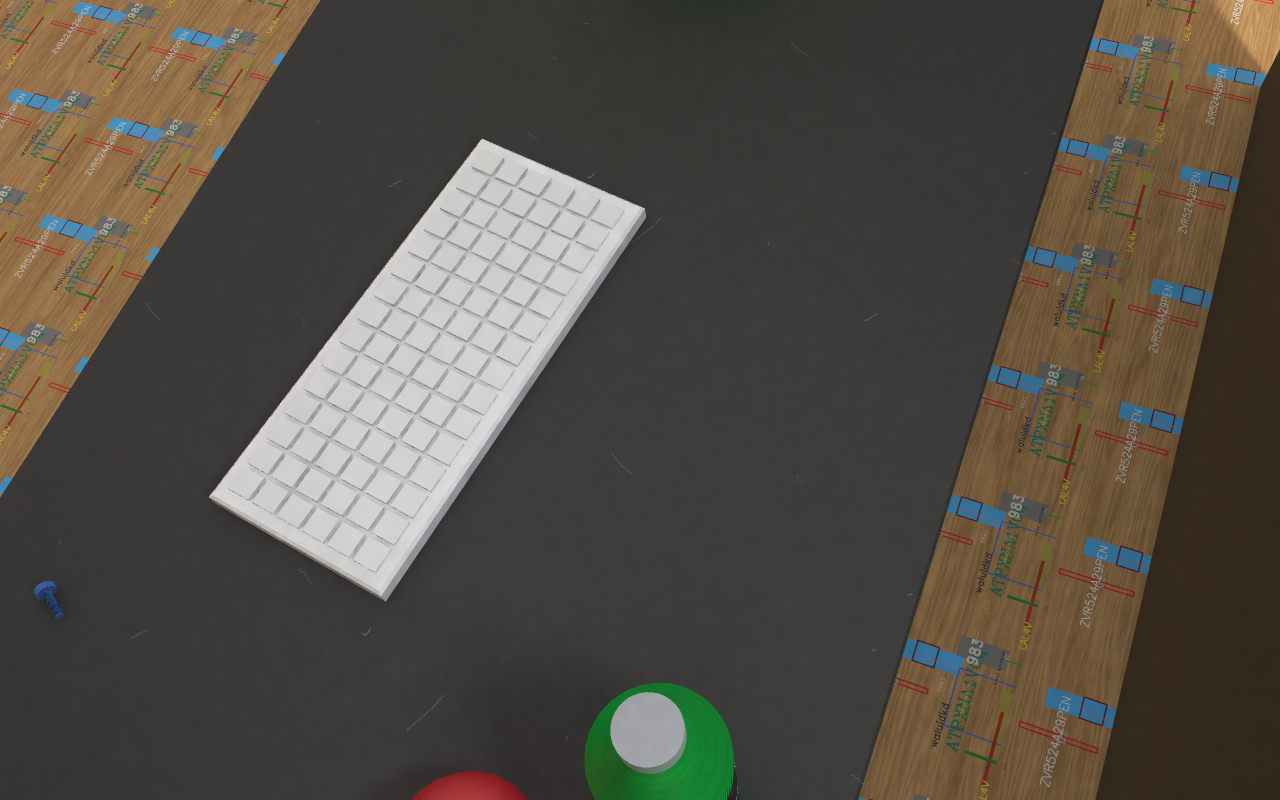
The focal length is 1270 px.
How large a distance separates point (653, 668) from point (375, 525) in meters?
0.18

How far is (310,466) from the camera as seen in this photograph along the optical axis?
765mm

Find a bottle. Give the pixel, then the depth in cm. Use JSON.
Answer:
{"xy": [660, 748], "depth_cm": 50.4}

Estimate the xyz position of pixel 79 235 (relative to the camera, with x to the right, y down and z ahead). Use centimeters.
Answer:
(-77.9, -22.9, 176.0)

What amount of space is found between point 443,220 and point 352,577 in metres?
0.25

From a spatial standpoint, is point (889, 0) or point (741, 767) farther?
point (889, 0)

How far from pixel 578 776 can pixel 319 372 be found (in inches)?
11.69

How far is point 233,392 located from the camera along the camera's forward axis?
0.81 meters

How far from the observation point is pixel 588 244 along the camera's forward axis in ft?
2.67

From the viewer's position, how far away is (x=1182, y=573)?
122.0 cm

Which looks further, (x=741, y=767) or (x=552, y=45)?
(x=552, y=45)

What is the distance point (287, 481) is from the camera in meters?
0.76

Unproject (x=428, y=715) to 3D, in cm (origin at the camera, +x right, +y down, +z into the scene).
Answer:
(-11.7, 17.5, 70.3)

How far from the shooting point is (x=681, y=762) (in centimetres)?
52.3

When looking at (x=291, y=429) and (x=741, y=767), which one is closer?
(x=741, y=767)

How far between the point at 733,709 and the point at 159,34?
1.63 meters

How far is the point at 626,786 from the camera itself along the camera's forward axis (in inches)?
20.88

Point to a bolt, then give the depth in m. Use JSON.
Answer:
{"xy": [47, 594], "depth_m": 0.749}

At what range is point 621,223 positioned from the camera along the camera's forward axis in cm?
82.4
